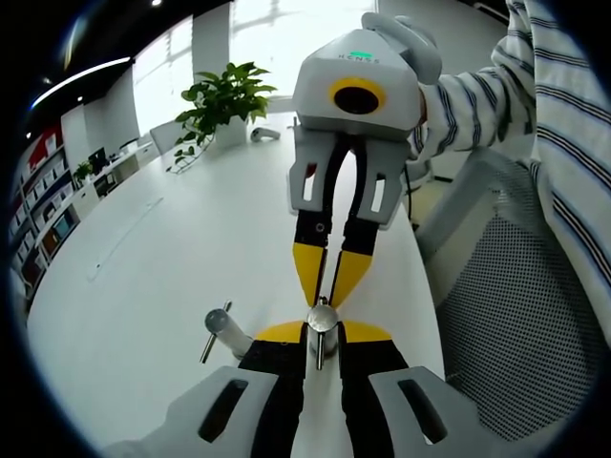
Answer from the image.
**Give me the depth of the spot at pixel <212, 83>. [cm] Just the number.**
53.9

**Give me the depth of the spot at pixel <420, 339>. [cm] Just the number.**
16.0

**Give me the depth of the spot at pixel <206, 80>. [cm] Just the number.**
51.0

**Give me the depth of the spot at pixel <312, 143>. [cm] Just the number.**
12.9

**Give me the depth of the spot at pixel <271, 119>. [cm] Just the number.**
122.4

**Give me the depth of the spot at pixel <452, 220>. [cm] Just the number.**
22.8

